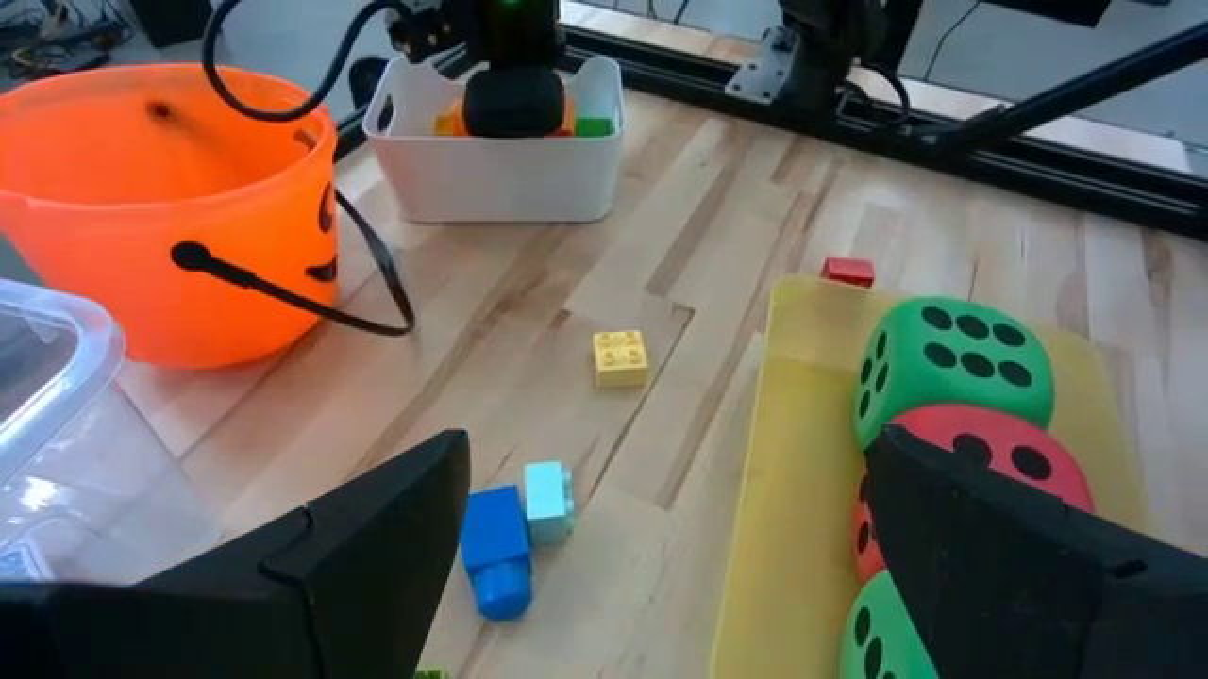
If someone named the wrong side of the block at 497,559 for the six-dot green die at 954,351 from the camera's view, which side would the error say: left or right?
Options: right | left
left
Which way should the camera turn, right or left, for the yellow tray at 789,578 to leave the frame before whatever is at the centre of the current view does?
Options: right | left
left
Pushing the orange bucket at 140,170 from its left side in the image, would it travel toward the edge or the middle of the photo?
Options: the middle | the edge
the middle
